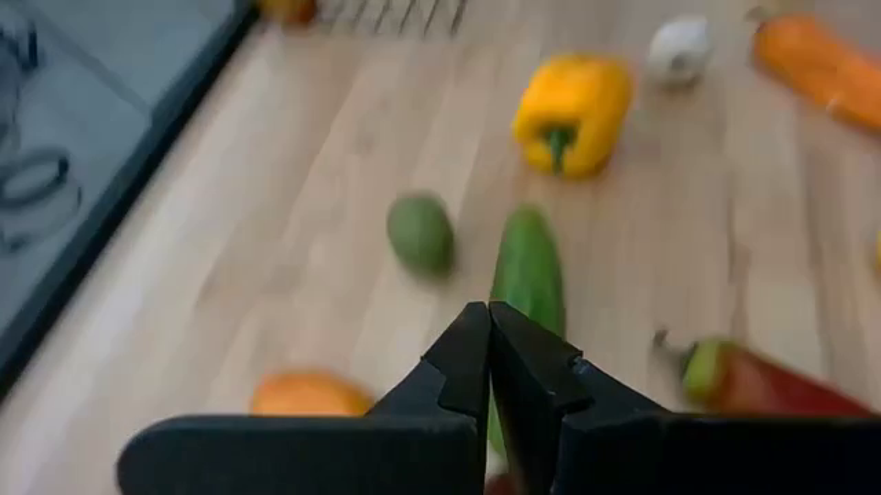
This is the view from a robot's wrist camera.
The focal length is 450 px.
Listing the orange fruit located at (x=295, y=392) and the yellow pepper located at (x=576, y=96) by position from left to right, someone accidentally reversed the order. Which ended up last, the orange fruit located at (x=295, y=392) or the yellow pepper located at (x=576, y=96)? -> the orange fruit
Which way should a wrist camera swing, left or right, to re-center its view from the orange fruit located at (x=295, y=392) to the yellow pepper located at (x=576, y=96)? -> right
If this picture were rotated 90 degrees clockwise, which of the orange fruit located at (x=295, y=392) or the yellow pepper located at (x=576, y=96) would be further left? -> the orange fruit
